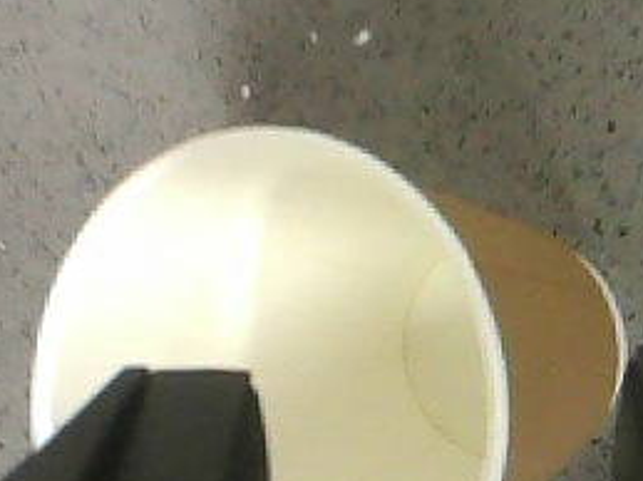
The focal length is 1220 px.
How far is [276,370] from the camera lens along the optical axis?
0.876ft

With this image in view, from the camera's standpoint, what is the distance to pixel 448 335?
1.010 feet

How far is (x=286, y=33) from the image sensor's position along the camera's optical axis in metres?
0.361

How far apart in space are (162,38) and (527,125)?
0.125 m

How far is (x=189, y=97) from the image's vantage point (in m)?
0.377

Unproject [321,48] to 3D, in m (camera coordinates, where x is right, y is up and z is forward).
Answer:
(0.000, 0.056, 0.355)

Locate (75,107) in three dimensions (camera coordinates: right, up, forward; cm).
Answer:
(-7.8, 4.3, 39.7)

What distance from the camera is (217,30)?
37.3 cm

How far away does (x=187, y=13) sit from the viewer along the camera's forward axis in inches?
14.92

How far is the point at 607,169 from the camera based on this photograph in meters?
0.311

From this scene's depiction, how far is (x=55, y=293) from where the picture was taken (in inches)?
8.99

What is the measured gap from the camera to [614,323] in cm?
29.7

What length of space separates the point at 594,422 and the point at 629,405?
0.180 m

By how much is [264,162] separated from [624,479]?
131 mm

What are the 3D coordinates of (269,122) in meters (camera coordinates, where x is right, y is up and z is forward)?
(-0.016, 0.035, 0.362)

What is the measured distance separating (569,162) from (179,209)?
0.121 metres
